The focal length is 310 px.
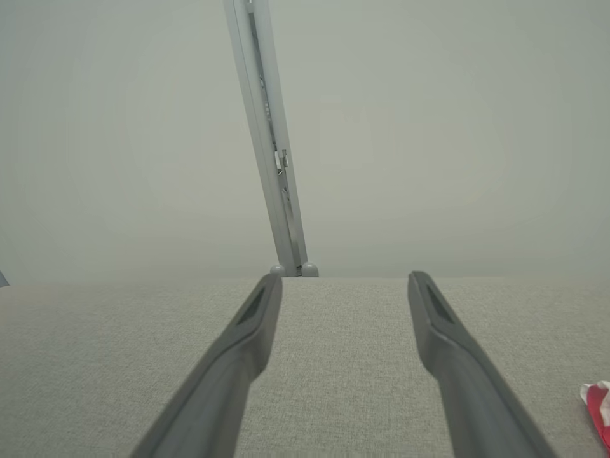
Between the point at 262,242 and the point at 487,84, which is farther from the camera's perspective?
the point at 262,242

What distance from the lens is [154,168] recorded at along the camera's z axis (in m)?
0.754

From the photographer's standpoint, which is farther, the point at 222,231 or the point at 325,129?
the point at 222,231

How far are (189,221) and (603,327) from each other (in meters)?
0.776

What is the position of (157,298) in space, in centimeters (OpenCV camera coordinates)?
(-19.9, 9.5, 44.1)

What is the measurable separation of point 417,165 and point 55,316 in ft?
2.018

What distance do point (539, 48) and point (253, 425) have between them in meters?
0.650

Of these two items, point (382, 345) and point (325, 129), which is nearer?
point (382, 345)

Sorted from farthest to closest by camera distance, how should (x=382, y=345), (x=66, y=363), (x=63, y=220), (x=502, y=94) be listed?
(x=63, y=220)
(x=502, y=94)
(x=66, y=363)
(x=382, y=345)

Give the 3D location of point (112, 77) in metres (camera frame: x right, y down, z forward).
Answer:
(-0.392, -0.307, 0.699)

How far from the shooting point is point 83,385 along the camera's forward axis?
0.953 ft

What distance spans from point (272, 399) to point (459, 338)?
0.692 ft

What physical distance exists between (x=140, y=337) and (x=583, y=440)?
40.3cm

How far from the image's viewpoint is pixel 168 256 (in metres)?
0.843

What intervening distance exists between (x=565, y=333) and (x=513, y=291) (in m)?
0.083

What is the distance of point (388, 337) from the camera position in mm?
291

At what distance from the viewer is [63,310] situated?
0.446m

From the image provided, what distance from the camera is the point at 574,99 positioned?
48.1 centimetres

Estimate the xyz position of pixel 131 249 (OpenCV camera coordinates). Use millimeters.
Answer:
(-451, 55, 867)

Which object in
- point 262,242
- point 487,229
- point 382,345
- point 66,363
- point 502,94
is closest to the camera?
point 382,345

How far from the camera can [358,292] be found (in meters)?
0.384

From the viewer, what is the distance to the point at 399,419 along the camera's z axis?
0.206m

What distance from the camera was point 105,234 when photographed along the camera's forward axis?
872mm
